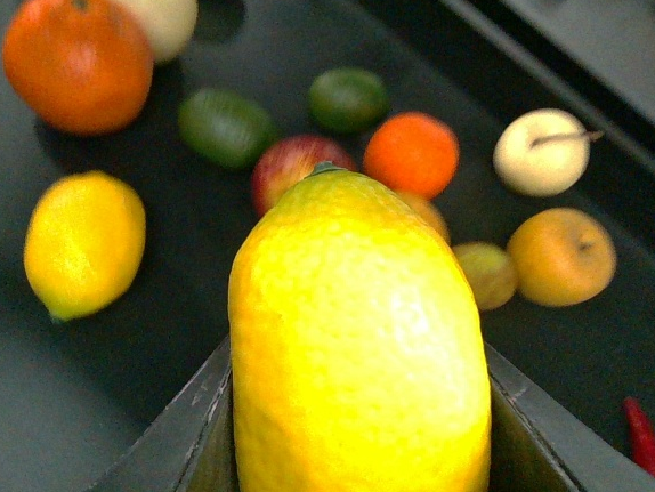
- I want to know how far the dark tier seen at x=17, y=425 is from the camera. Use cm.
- 24.4 centimetres
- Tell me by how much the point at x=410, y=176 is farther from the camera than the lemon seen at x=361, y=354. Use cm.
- 31.1 centimetres
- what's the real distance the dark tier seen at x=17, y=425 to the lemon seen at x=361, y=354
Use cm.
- 26.2 centimetres
